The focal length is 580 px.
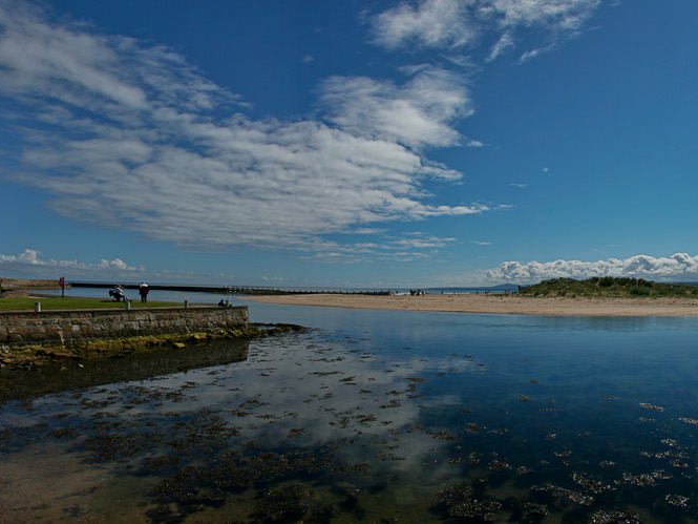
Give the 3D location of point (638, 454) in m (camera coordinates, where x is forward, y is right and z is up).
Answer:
(8.56, 4.65, -3.09)

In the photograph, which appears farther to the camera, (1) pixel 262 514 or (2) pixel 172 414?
(2) pixel 172 414

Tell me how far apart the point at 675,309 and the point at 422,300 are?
119 feet

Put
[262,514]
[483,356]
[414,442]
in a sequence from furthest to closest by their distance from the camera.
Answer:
1. [483,356]
2. [414,442]
3. [262,514]

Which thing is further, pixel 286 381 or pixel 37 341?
pixel 37 341

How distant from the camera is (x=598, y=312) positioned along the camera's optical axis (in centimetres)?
4683

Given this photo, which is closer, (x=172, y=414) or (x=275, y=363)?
(x=172, y=414)

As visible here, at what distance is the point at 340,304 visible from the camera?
76.7 metres

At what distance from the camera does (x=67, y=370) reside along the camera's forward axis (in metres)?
20.8

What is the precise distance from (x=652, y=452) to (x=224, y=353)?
19117mm

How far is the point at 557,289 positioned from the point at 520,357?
180 ft

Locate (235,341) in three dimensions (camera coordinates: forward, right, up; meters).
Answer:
(29.96, -5.07, -3.89)

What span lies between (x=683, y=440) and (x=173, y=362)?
1767cm

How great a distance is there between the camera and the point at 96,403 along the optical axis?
1482cm

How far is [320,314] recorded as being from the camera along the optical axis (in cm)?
5543

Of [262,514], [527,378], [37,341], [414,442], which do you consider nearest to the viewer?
[262,514]

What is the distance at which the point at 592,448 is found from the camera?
9025 millimetres

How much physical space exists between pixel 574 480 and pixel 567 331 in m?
25.5

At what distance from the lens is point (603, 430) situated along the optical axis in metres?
10.1

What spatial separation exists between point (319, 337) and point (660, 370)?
60.7 feet

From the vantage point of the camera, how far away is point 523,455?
8915mm

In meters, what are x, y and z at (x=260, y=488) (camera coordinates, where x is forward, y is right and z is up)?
(8.06, -1.05, -2.99)

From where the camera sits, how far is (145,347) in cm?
2699
